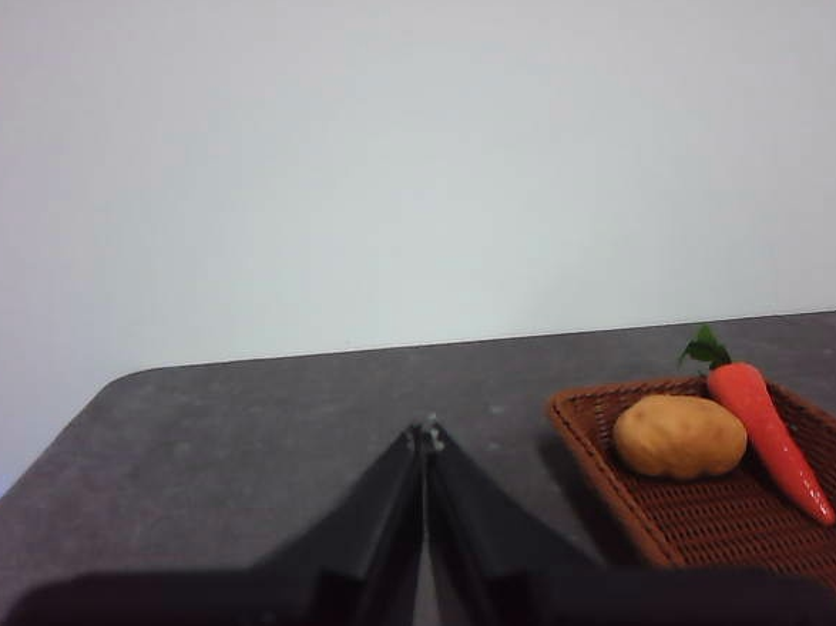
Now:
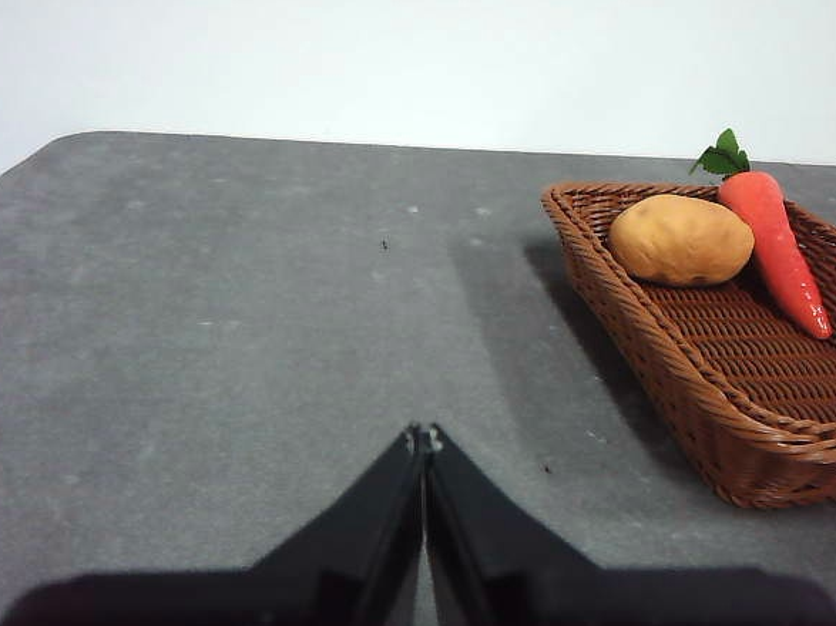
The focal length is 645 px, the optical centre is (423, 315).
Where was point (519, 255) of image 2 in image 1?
[534, 456]
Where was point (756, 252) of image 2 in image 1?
[751, 443]
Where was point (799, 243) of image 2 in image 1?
[791, 427]
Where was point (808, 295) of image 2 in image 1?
[806, 482]
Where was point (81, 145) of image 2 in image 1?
[131, 387]
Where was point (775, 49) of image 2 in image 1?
[742, 220]
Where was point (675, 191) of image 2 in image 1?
[667, 386]
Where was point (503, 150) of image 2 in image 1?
[509, 337]
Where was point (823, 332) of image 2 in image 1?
[828, 518]
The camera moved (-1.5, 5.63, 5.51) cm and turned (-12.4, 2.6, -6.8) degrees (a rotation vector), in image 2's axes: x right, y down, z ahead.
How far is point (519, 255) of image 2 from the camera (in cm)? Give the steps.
Match in image 1: (534, 456)
Lens distortion: small
Without the rotation = (534, 456) rotated by (12.4, -2.6, 6.8) degrees = (493, 324)
Shift in y = 324 - 255 = 69 px
Pixels from centre = 324 - 315 = 9 px
Depth = (focal length * move down - pixels from centre * move ahead) / shift = (645 * 5.63 - 9 * 5.51) / 69 = (3631.35 - 49.59) / 69 = 3581.76 / 69 = 51.9 cm
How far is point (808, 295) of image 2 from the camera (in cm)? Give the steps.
Match in image 1: (806, 482)
Lens distortion: small
Without the rotation = (806, 482) rotated by (12.4, -2.6, 6.8) degrees = (741, 376)
Shift in y = 376 - 295 = 81 px
Pixels from centre = 376 - 315 = 61 px
Depth = (focal length * move down - pixels from centre * move ahead) / shift = (645 * 5.63 - 61 * 5.51) / 81 = (3631.35 - 336.11) / 81 = 3295.24 / 81 = 40.7 cm
